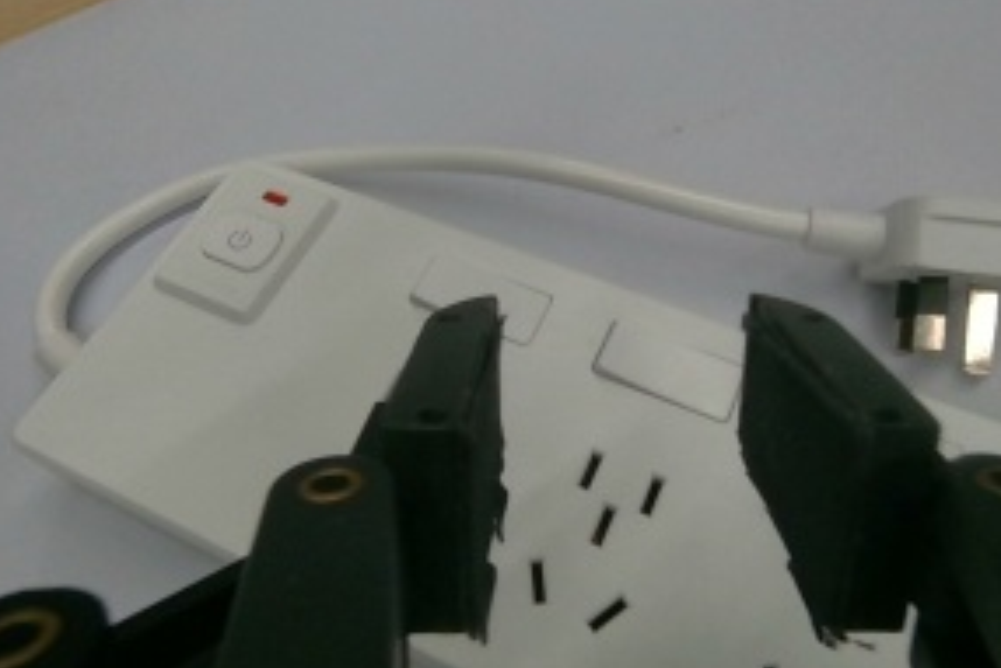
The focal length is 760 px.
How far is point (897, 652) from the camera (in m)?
0.13
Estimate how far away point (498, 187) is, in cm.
21.7
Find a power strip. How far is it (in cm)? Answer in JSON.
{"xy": [225, 379], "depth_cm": 16.1}
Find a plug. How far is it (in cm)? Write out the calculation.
Pixel: (978, 243)
Opposite edges: (924, 351), (936, 201)
Size in pixels = sqrt((936 - 924)**2 + (351 - 201)**2) = 150 px
Physical size ~ 3.4 cm
Depth = focal length * physical size / size in pixels = 760 * 3.4 / 150 = 17.2 cm
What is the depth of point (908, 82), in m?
0.23
